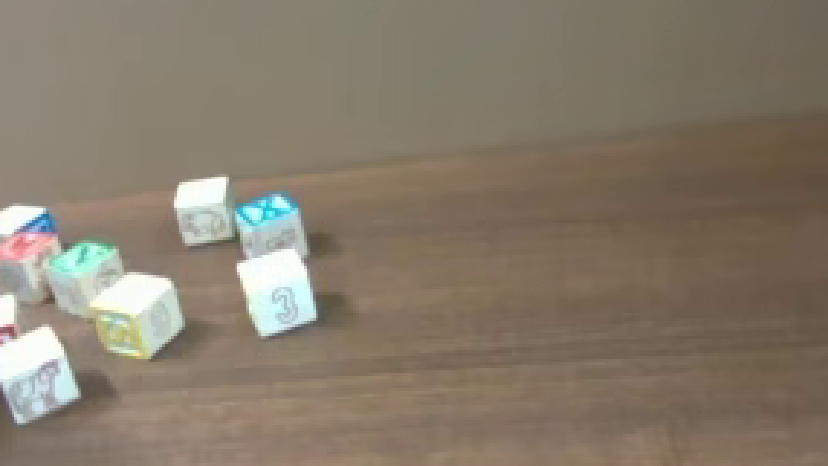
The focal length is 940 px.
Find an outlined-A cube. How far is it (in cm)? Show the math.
Location: (82, 270)
Endpoints: (58, 301), (103, 245)
Apparent size = sqrt((103 - 58)^2 + (301 - 245)^2) = 72 px
True size: about 3.9 cm
Distance = focal length * true size / apparent size = 940 * 3.9 / 72 = 50.9 cm
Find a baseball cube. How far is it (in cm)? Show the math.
Location: (140, 305)
Endpoints: (101, 343), (174, 290)
Apparent size = sqrt((174 - 101)^2 + (343 - 290)^2) = 90 px
True size: about 4.5 cm
Distance = focal length * true size / apparent size = 940 * 4.5 / 90 = 47.0 cm
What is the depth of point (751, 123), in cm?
61.9
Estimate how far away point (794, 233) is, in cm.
49.2
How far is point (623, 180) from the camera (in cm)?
57.1
